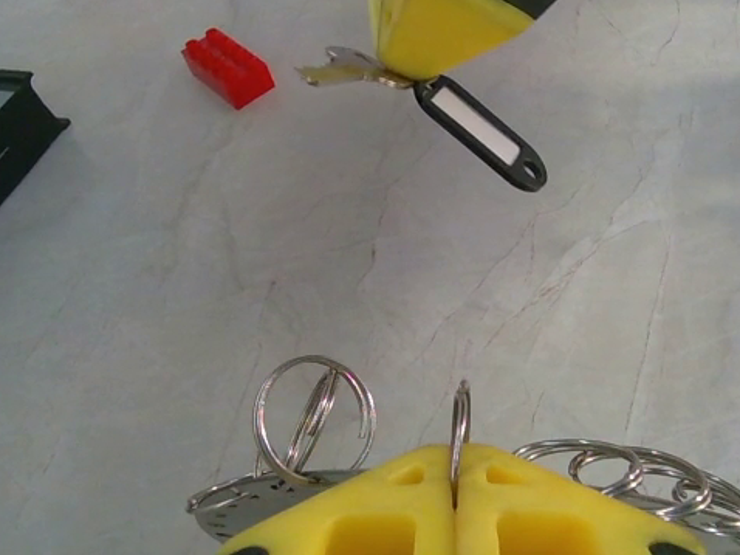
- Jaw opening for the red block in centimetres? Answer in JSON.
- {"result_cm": 3.4}
